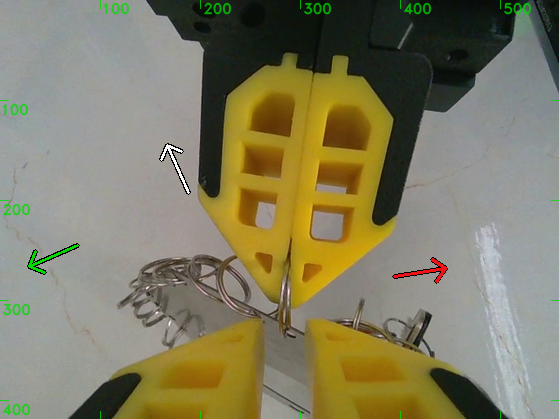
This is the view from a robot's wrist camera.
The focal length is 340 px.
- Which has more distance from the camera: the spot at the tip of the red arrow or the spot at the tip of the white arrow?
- the spot at the tip of the white arrow
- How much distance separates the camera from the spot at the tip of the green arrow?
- 276 millimetres
